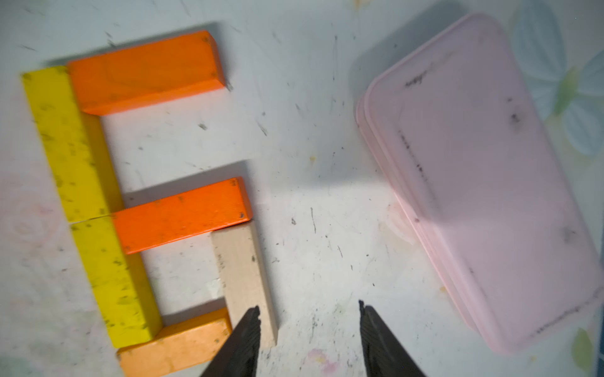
> I need to line up with the bottom orange block. How far sideways, in centimeters? Just the number. Positive means left.
+8.8
> I need to line up with the pink case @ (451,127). How far sideways, in centimeters? Just the number. Count left as positive.
-8.6
> How far forward is the pink case, measured from the fingertips along where the gripper points, in centimeters? Just the number.
6.7
> Along the gripper's forward direction, how far do the fingertips have left to the bottom orange block, in centimeters? Just the number.
3.2
